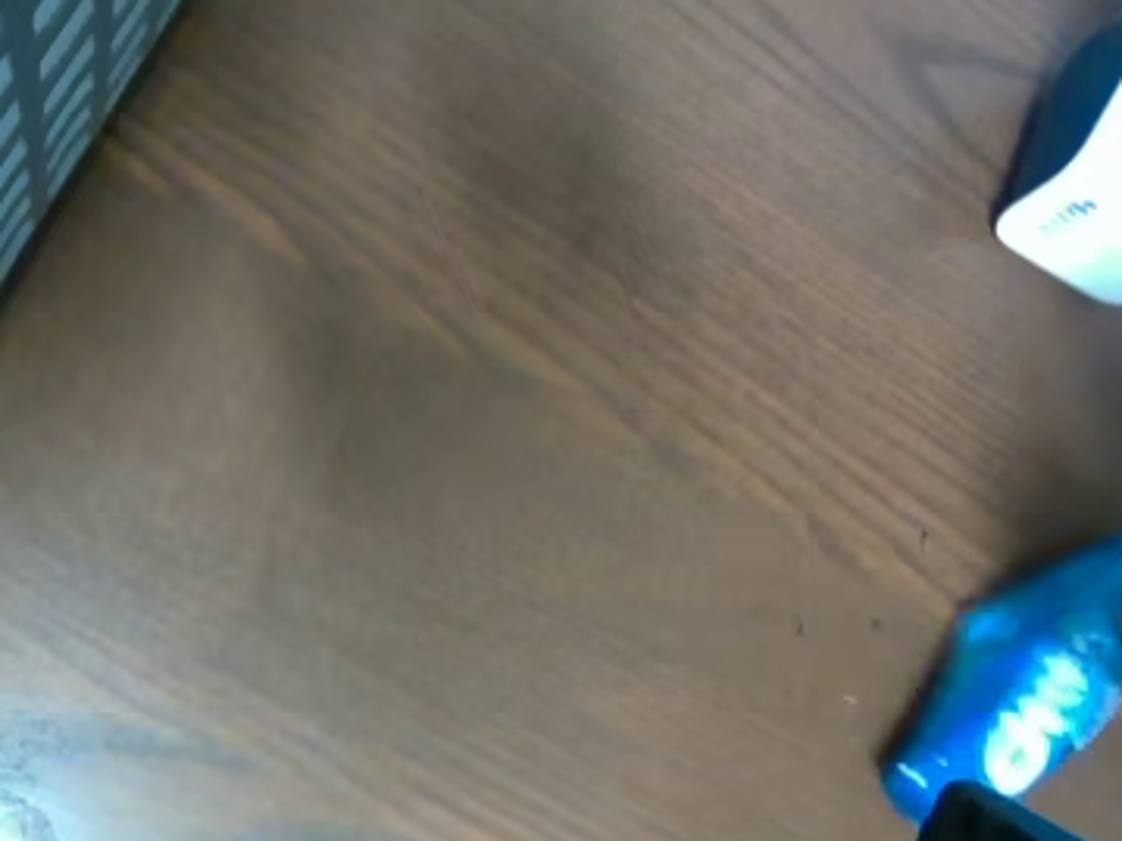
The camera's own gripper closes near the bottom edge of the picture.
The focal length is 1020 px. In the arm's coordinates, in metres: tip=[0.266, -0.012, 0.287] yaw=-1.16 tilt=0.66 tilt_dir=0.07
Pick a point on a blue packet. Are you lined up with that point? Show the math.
Blue packet: pixel (1039, 673)
Spot straight below the gripper: (221, 685)
Error right in the picture ≈ 0.338 m
Error up in the picture ≈ 0.005 m
Picture right, in the arm's axes = (cos(yaw), sin(yaw)) = (cos(-1.16), sin(-1.16)) = (0.399, -0.917)
Picture up, in the arm's axes = (-sin(yaw), cos(yaw)) = (0.917, 0.399)
Move = error right × picture right + error up × picture up = 0.338 × (0.399, -0.917) + 0.005 × (0.917, 0.399) = (0.139, -0.308) m
Target = tip + move = (0.266, -0.012) + (0.139, -0.308) = (0.405, -0.320) m
Length of the move = √(0.139² + (-0.308)²) = 0.338 m
Lined up (within 0.02 m)? 0.338 ≥ 0.02, so no
